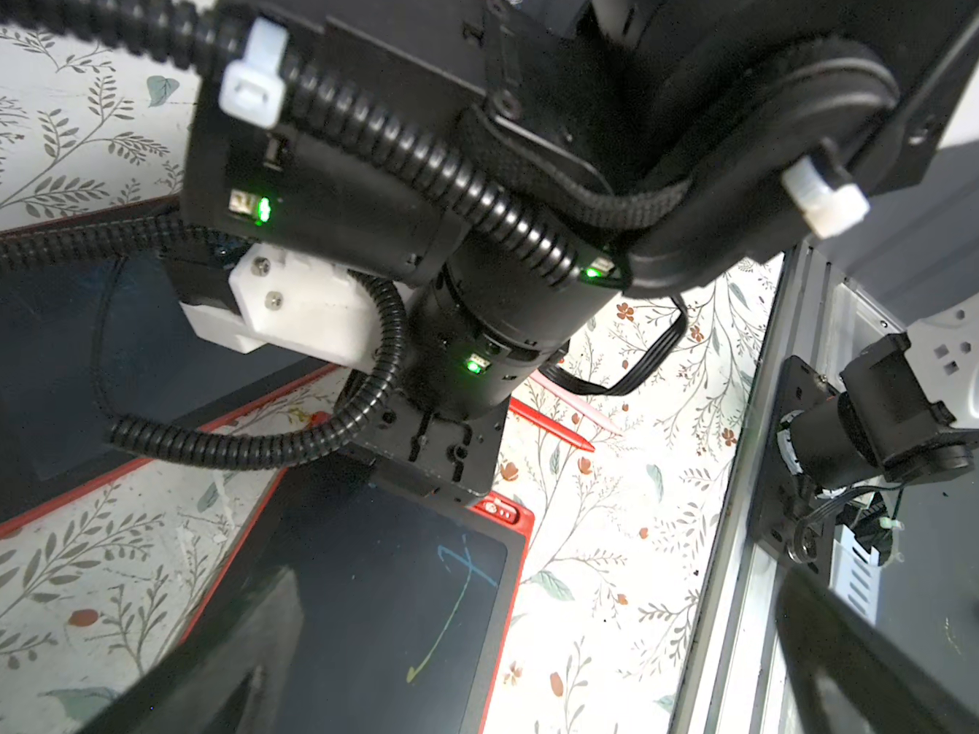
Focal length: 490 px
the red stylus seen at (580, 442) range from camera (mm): 345
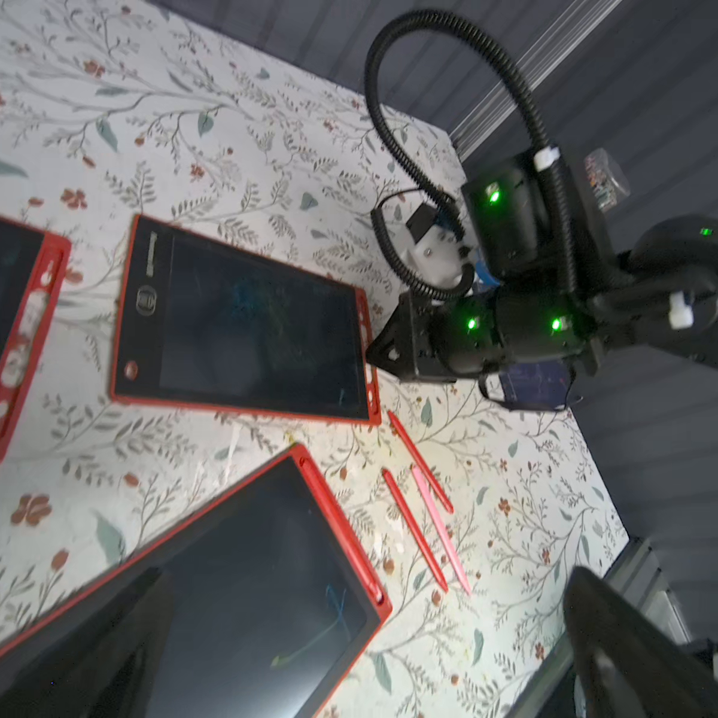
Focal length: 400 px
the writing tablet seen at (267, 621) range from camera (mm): 260
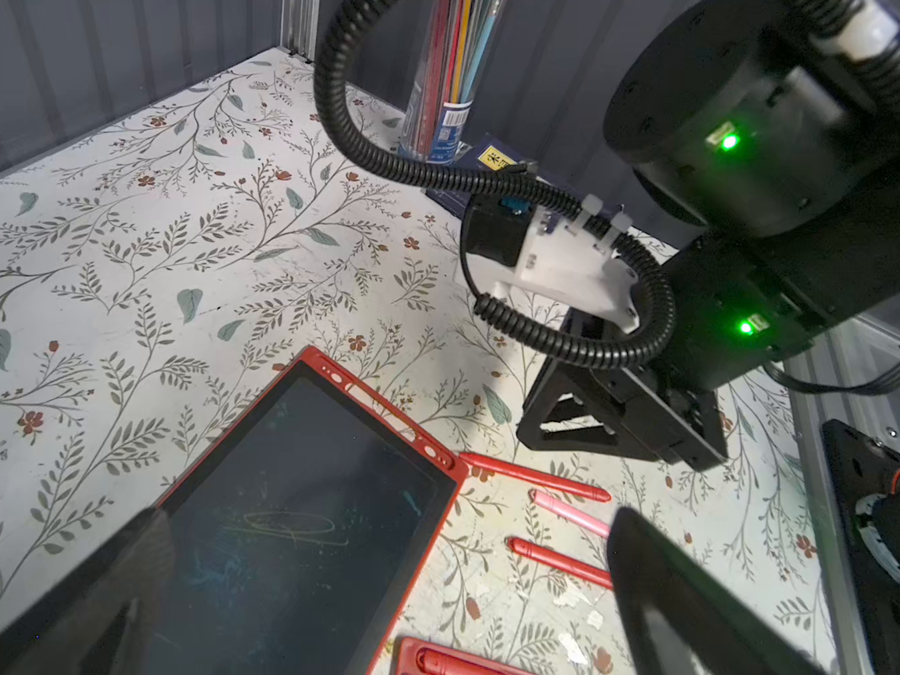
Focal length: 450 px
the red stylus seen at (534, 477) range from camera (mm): 318
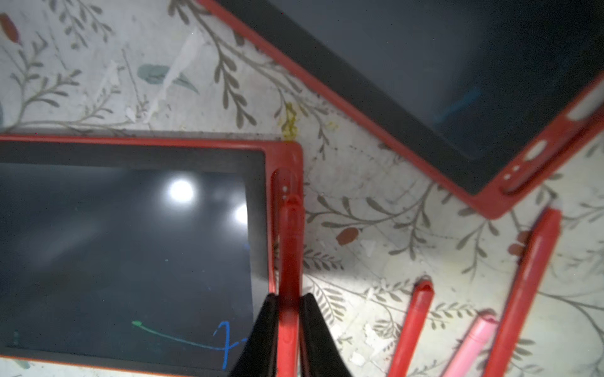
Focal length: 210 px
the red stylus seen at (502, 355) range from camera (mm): 109
